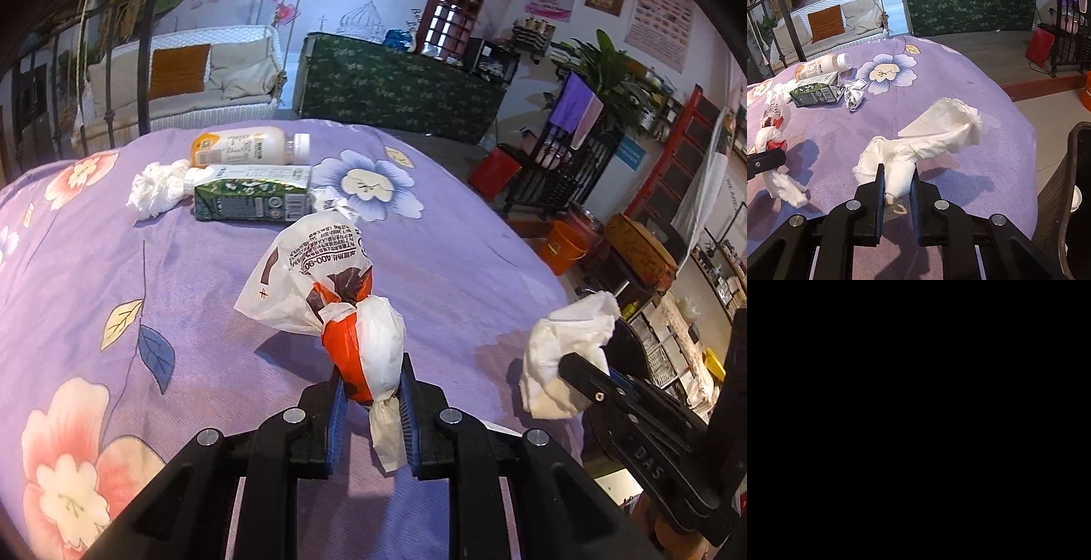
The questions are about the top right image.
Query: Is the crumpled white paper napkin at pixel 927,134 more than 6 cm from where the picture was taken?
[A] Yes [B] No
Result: [A] Yes
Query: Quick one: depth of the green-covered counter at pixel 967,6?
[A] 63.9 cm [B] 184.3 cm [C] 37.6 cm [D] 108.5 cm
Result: [B] 184.3 cm
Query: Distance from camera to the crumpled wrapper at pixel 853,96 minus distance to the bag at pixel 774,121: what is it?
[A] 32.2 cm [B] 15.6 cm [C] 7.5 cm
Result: [B] 15.6 cm
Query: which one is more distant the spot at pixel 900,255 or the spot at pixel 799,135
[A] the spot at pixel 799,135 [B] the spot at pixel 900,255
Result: [A] the spot at pixel 799,135
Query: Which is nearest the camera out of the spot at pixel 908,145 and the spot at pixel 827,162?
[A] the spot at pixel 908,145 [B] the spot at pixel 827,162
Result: [A] the spot at pixel 908,145
